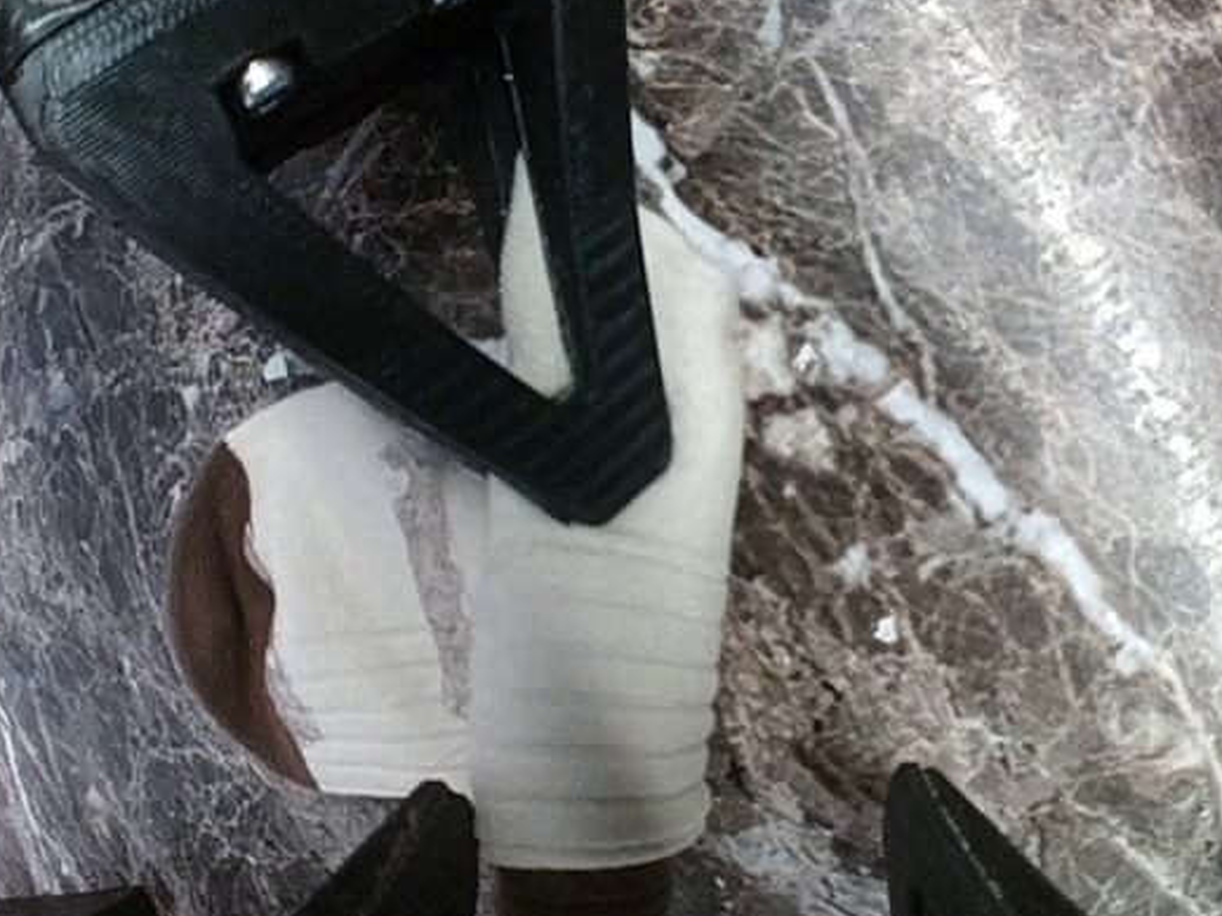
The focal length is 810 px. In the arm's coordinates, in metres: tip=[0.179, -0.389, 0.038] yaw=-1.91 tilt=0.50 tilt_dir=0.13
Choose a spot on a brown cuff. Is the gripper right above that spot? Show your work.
Brown cuff: at (613, 910)
Going straight down, the gripper lands at: (688, 806)
Gap right in the image ≈ -0.009 m
Gap up in the image ≈ -0.016 m
Image right, in the arm's axes = (cos(yaw), sin(yaw)) = (cos(-1.91), sin(-1.91)) = (-0.333, -0.943)
Image up, in the arm's axes = (-sin(yaw), cos(yaw)) = (0.943, -0.333)
Move = gap right × image right + gap up × image up = -0.009 × (-0.333, -0.943) + (-0.016) × (0.943, -0.333) = (-0.012, 0.014) m
Target = tip + move = (0.179, -0.389) + (-0.012, 0.014) = (0.167, -0.375) m
Length of the move = √((-0.012)² + 0.014²) = 0.018 m
Lined up (within 0.02 m)? 0.018 < 0.02, so yes
